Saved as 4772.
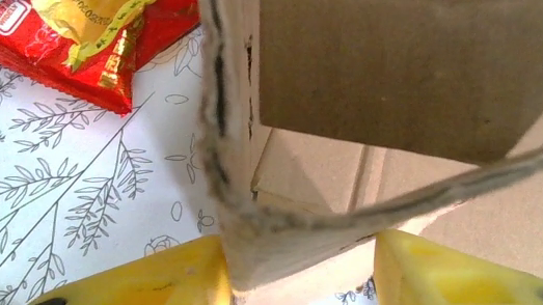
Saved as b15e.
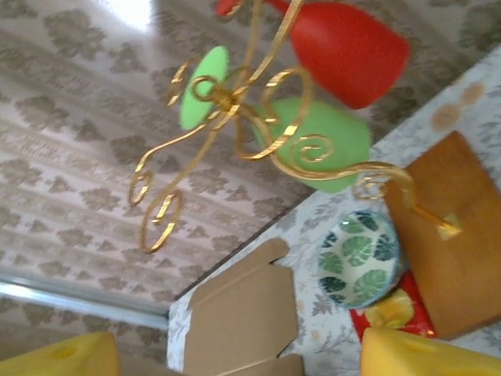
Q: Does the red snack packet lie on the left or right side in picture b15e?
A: right
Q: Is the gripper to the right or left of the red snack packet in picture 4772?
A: right
